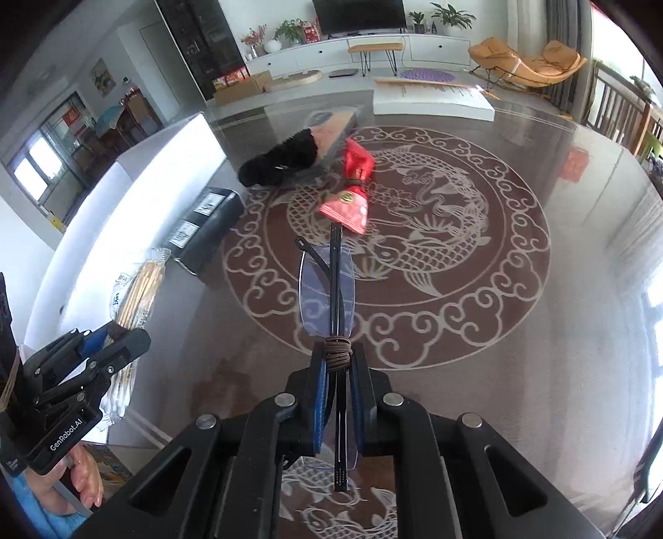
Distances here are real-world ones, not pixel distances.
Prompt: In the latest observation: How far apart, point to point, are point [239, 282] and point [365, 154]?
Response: approx. 191 millimeters

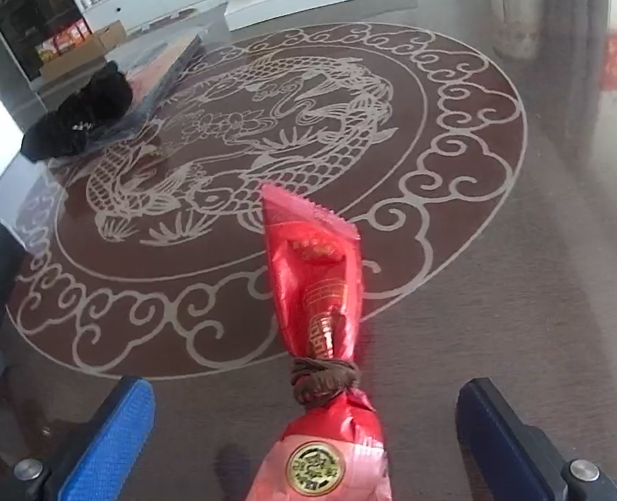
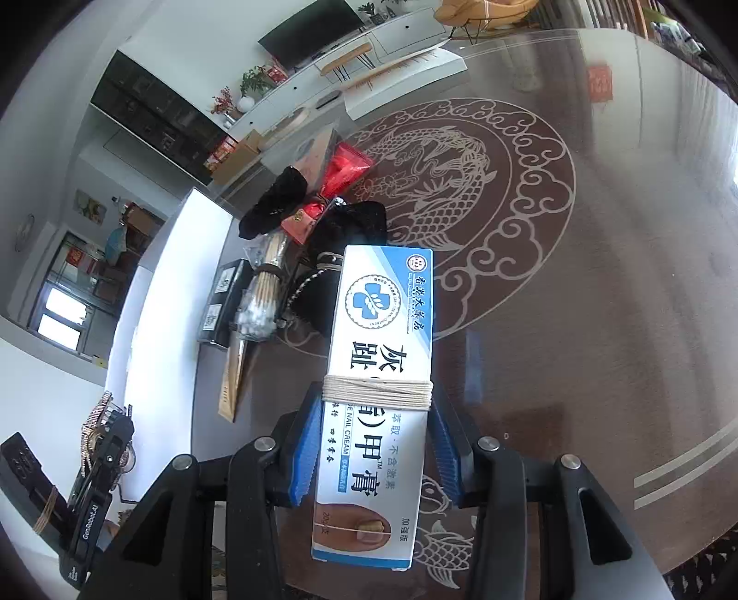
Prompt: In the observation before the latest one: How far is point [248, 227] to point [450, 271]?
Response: approx. 93 millimeters

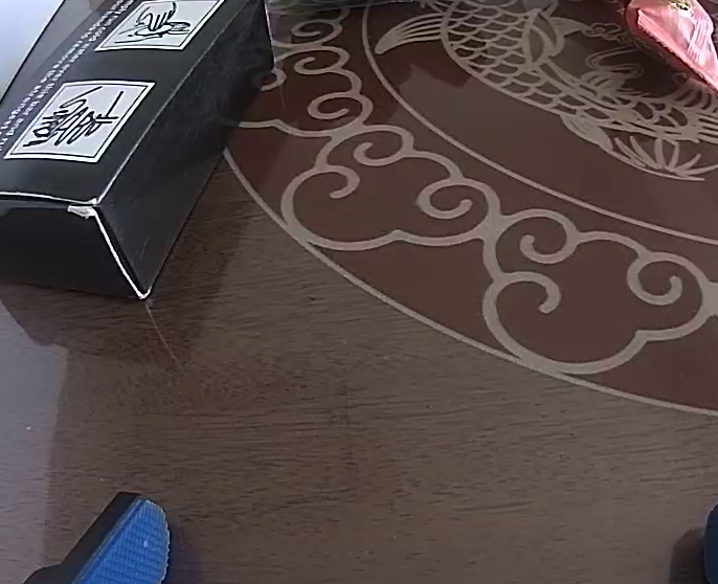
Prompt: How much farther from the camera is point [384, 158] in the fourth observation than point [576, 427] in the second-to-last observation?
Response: 67 millimeters

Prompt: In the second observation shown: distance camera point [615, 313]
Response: approx. 118 millimeters

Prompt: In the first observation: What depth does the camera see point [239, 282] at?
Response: approx. 239 millimeters

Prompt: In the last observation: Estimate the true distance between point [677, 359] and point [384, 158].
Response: approx. 94 millimeters

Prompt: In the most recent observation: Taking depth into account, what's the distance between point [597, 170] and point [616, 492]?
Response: approx. 92 millimeters

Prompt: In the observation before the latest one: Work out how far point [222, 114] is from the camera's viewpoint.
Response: approx. 2191 millimeters

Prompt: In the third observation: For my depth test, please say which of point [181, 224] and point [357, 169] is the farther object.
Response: point [181, 224]

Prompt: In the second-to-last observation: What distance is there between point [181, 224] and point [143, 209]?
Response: approx. 4570 millimeters

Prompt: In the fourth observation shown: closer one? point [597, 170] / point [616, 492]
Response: point [616, 492]

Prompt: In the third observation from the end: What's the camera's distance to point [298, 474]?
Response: approx. 93 millimeters

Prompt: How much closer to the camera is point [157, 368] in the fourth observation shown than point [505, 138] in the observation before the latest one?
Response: 57 millimeters

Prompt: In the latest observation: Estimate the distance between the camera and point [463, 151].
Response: approx. 175 millimeters

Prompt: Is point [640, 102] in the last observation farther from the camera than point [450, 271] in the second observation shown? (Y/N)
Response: Y

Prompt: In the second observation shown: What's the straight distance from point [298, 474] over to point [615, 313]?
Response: approx. 118 millimeters

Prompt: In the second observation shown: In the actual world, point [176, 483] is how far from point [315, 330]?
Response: approx. 72 millimeters

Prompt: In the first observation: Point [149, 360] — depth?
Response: approx. 219 millimeters

